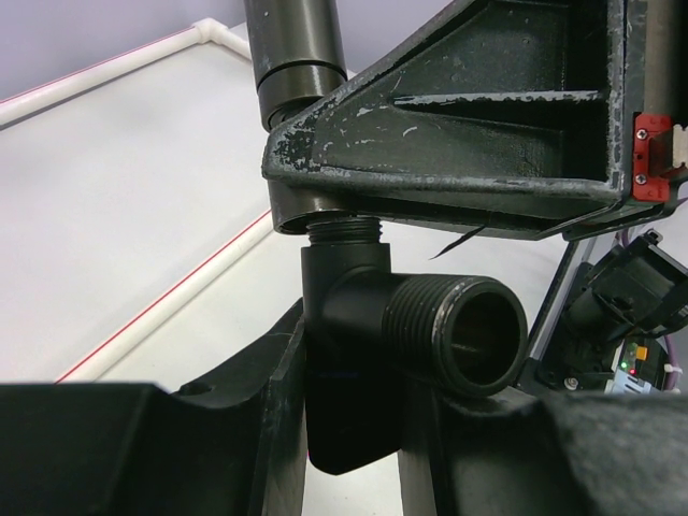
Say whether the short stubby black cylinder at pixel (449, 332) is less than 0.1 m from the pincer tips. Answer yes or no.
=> yes
